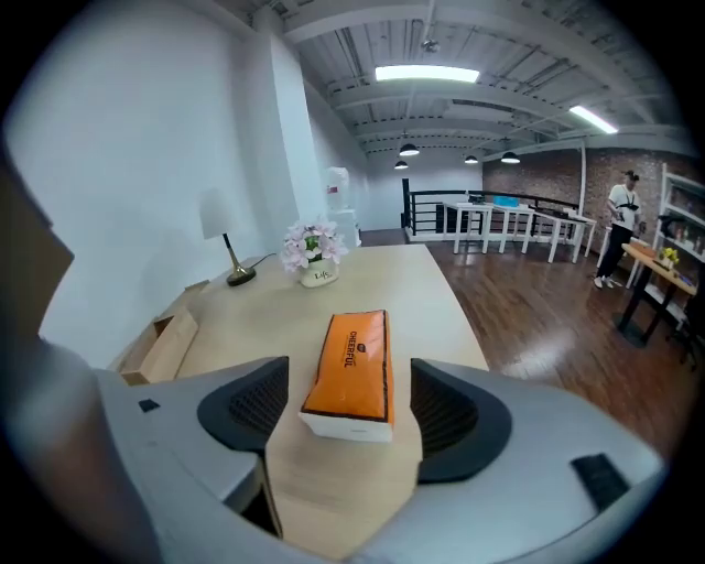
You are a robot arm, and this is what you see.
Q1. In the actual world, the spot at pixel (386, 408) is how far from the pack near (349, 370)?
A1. They're about 5.1 cm apart.

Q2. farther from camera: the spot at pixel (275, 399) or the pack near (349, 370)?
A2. Looks like the pack near (349, 370).

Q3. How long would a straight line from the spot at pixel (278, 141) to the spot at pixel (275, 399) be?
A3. My estimate is 131.3 cm.

